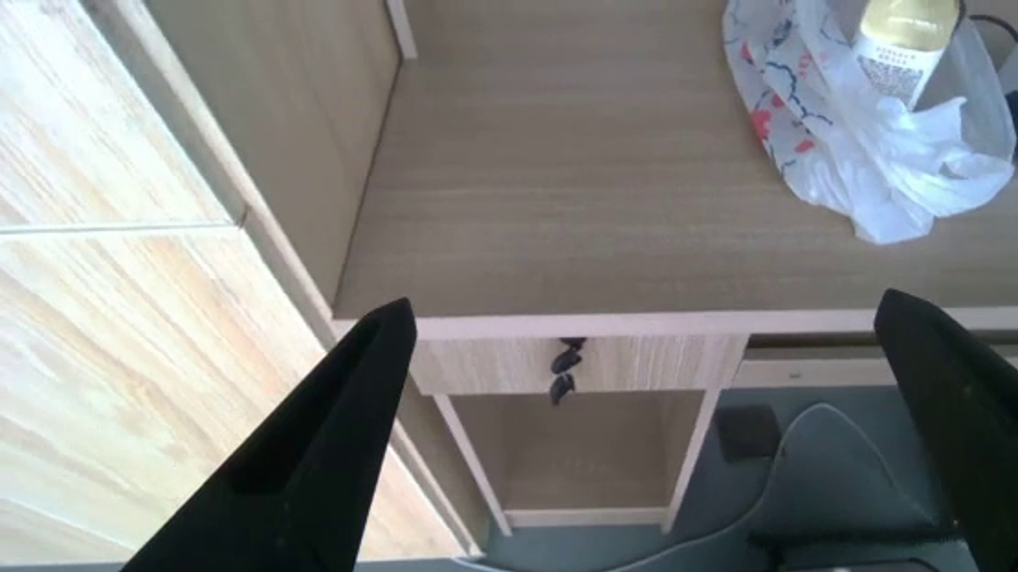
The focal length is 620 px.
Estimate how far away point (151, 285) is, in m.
0.377
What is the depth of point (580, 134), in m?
0.544
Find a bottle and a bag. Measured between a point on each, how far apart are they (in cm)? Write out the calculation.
Bottle: pixel (899, 63), depth ≈ 41.3 cm
Bag: pixel (886, 164), depth ≈ 40.4 cm
Offset across the image ≈ 7.3 cm
Depth offset = 41.3 - 40.4 = 0.9 cm
Straight-line distance = √(offset across the image² + depth offset²) = √(7.3² + 0.9²) = 7.4 cm
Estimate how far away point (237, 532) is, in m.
0.077
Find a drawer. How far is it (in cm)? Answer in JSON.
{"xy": [630, 363], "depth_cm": 51.3}
